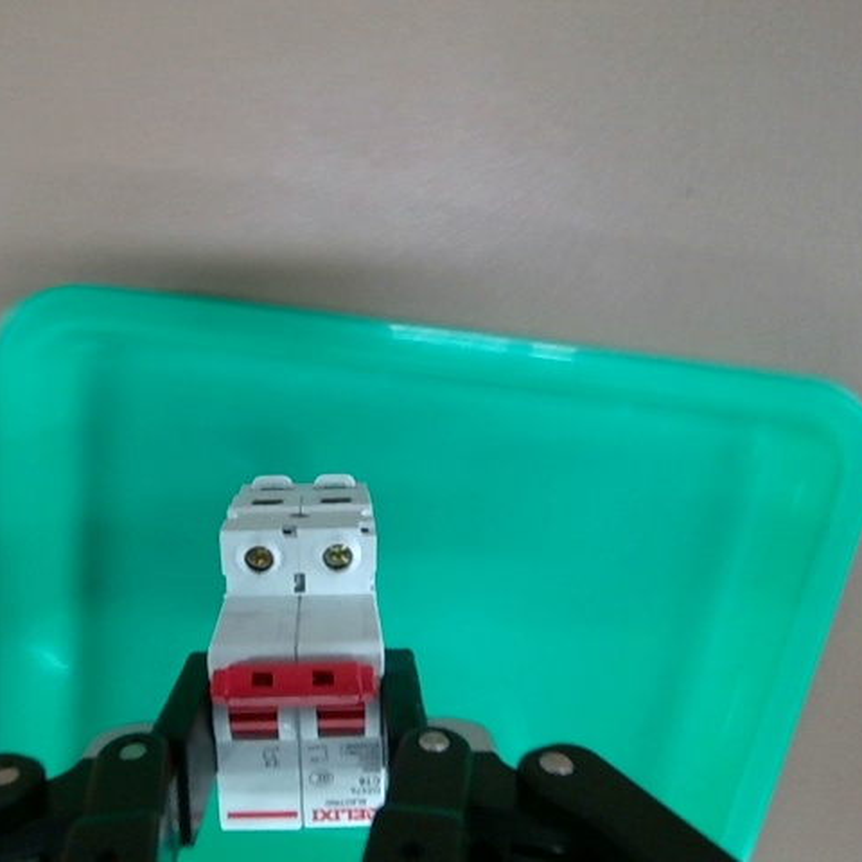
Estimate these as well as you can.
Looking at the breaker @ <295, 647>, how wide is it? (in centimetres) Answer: Somewhere near 3.5 centimetres.
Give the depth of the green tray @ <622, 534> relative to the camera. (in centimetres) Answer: It's 29.3 centimetres away.
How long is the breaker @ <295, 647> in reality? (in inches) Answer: 3.1 inches, roughly.
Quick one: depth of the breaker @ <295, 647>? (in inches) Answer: 5.4 inches.
